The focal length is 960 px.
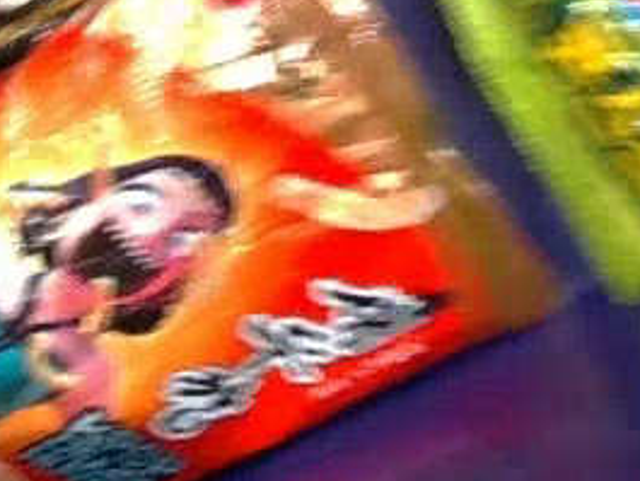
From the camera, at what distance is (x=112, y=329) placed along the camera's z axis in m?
0.285

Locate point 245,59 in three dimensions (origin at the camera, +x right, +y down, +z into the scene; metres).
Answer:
(-0.021, -0.050, 0.258)

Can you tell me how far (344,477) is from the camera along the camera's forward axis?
0.279m

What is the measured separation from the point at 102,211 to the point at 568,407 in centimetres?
13.6

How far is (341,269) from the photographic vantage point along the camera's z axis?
28.6 centimetres

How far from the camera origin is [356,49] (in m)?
0.267

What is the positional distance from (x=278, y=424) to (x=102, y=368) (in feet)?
0.193

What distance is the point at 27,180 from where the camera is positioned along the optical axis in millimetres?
269

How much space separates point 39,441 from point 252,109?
0.125m

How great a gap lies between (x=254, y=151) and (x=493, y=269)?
0.085m

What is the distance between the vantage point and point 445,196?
285 mm

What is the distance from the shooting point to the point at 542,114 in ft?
0.895

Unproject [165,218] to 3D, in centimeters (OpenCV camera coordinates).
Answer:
(-4.4, -0.7, 27.1)

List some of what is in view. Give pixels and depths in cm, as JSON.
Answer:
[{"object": "orange-red snack bag", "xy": [201, 293], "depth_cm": 28.3}]

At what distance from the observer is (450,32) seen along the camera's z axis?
0.989 ft
